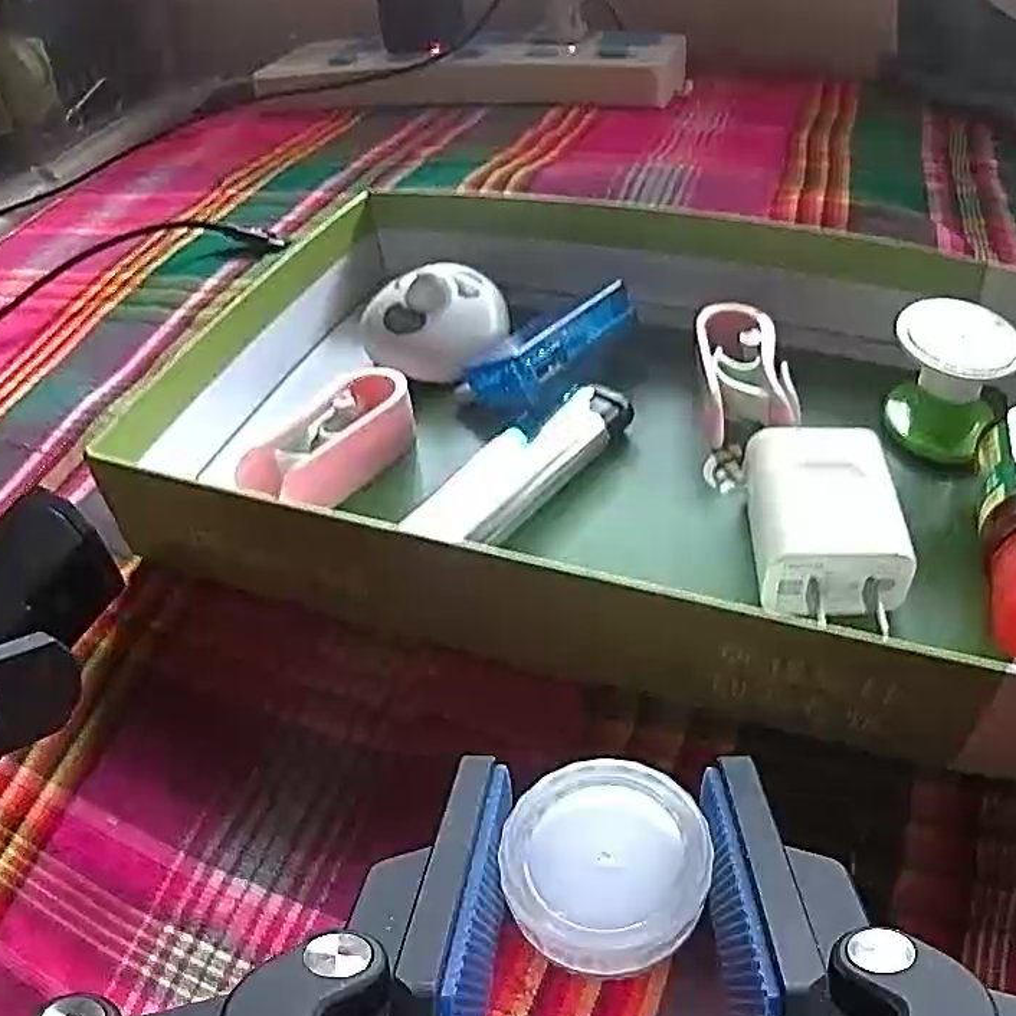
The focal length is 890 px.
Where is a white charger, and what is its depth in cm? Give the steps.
Position in the image: (821, 497)
Edges: (752, 538), (904, 523)
Size in the image = √((904 − 752)² + (538 − 523)²) = 153 px
True size ≈ 3.3 cm
Distance = focal length × true size / size in the image = 890 × 3.3 / 153 = 19.2 cm
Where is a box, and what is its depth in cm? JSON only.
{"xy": [629, 587], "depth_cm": 15.4}
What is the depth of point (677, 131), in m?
0.40
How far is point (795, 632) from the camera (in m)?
0.15
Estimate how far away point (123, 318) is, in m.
0.30
